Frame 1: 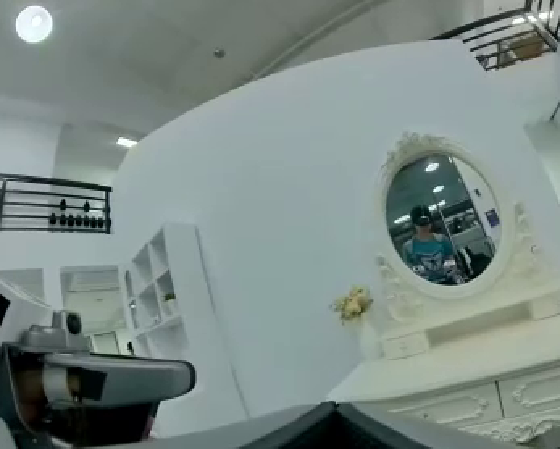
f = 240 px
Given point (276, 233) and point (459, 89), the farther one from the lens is point (276, 233).
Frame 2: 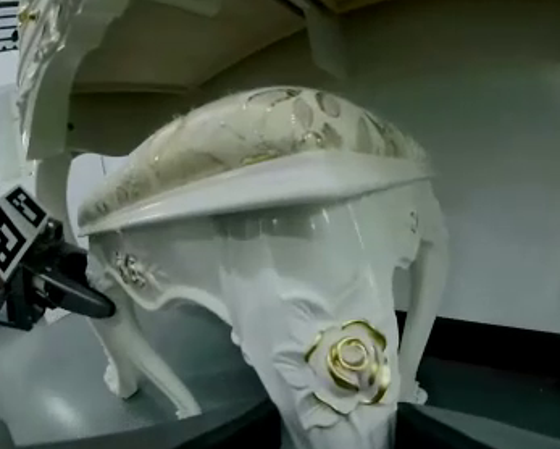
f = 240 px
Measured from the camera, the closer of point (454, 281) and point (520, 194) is point (520, 194).
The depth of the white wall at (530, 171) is 248 mm.
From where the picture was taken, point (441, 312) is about 384 mm away.
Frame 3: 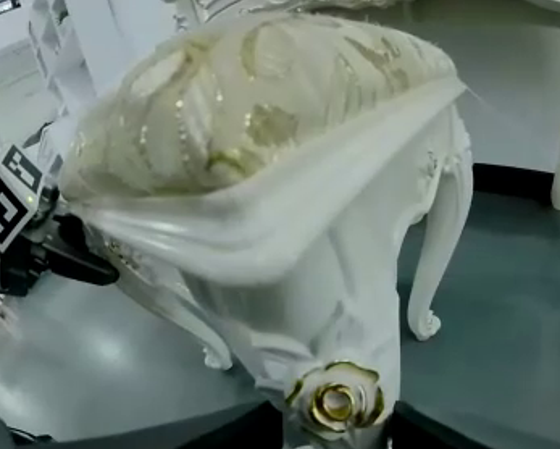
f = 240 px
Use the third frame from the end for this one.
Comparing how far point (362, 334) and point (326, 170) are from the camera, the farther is point (326, 170).
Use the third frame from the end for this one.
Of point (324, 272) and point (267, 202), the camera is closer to point (324, 272).
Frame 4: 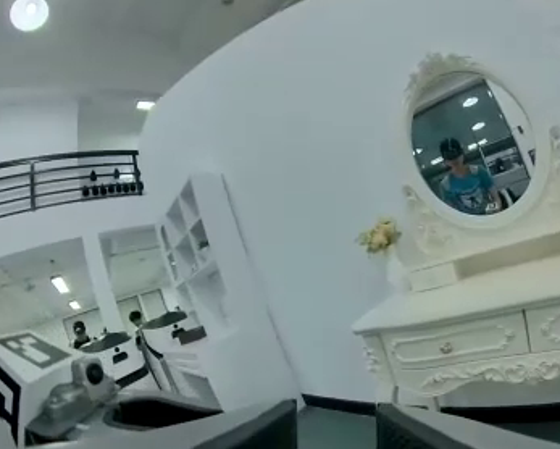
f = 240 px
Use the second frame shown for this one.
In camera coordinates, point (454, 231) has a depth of 343 mm.
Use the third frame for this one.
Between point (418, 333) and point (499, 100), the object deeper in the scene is point (499, 100).
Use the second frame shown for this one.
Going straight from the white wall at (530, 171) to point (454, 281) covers 223 mm.
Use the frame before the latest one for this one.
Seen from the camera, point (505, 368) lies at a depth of 250 mm.
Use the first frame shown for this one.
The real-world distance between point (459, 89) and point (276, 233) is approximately 1098 mm.
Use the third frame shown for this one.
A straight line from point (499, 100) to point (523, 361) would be 735 mm long.
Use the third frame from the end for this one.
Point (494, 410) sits 232 mm from the camera.
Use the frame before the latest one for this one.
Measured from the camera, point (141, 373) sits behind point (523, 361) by 298 mm.
